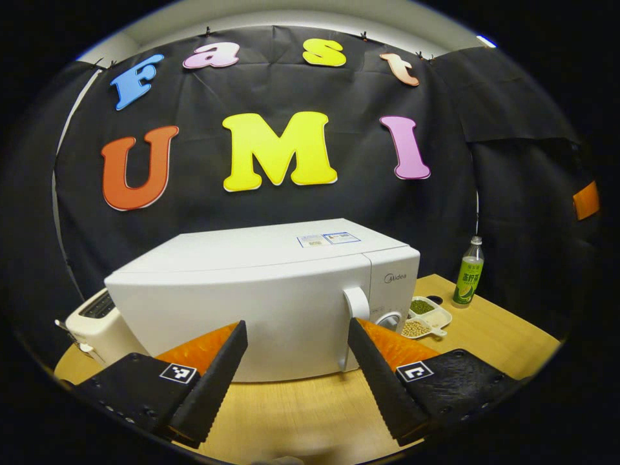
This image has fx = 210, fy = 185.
Input: farther from camera: the spot at (137, 184) or the spot at (320, 251)?
1) the spot at (137, 184)
2) the spot at (320, 251)
Output: 1)
Input: From this vantage point, how far off is the spot at (401, 300)?
1) 22.4 centimeters
2) 38.3 centimeters
Output: 1)
Input: What's the distance to the spot at (446, 267) from the camera position?
1) 71.2 centimeters
2) 134.5 centimeters
Output: 1)
Input: What is the distance between the camera and the spot at (347, 126)?
1) 109.5 centimeters
2) 206.0 centimeters
3) 58.2 centimeters
Output: 3)
Input: which is nearer, the spot at (285, 100) or the spot at (146, 221)
1) the spot at (146, 221)
2) the spot at (285, 100)
Output: 1)
